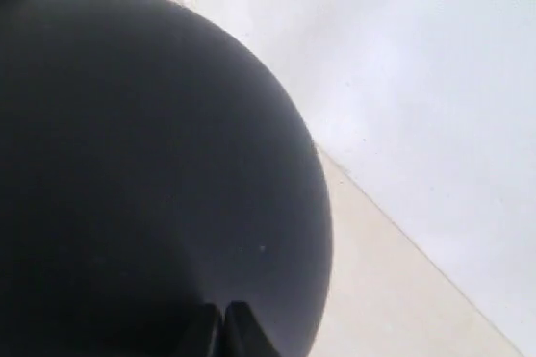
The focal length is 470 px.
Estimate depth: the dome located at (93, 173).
The camera sees the dome located at (93, 173) at a depth of 0.108 metres.
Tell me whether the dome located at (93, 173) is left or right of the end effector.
The dome located at (93, 173) is positioned to the gripper's left.
